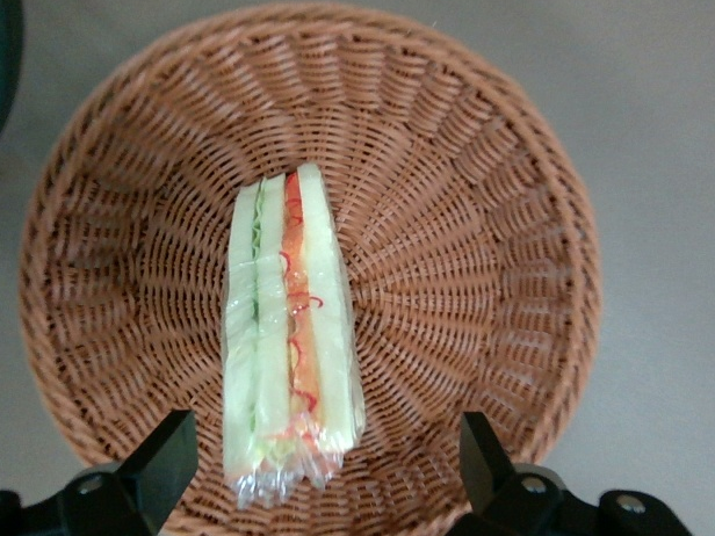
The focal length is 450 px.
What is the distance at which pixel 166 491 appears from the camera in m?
0.126

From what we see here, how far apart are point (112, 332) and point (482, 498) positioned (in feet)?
0.728

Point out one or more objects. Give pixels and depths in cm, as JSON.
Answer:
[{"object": "basket", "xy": [478, 222], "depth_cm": 26.4}]

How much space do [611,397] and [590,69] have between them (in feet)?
0.694

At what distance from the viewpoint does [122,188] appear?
0.801 feet

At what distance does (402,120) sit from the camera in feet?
0.834

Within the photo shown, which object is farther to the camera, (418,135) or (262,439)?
(418,135)

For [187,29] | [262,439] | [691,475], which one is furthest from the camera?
[691,475]

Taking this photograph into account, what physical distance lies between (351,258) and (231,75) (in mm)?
114

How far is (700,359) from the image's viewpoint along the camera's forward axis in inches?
11.62

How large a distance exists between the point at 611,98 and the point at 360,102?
0.156 metres

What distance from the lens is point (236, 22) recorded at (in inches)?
8.26

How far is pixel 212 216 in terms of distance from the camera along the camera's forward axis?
262 millimetres

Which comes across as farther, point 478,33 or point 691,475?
point 691,475

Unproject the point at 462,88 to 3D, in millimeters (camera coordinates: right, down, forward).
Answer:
(52, -88, 221)

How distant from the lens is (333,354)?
178 millimetres

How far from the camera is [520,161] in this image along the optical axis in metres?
0.228

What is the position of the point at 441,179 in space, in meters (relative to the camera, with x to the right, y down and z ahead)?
(0.049, -0.051, 0.260)
